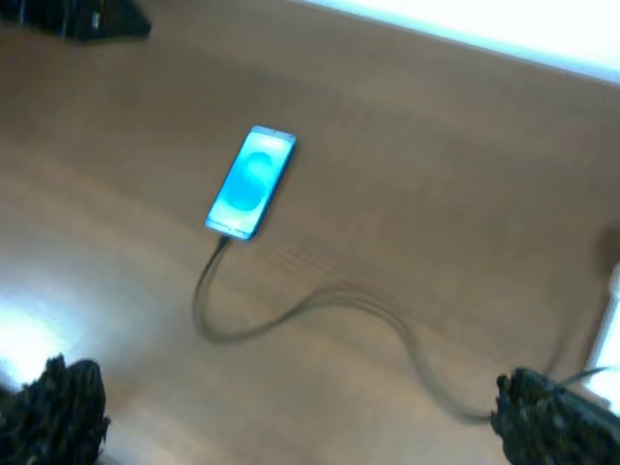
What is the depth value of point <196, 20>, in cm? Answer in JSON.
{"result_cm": 72.9}
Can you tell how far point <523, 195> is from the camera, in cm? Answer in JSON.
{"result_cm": 53.7}
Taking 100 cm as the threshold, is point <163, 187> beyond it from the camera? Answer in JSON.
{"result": false}
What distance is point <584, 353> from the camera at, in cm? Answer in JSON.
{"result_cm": 46.7}
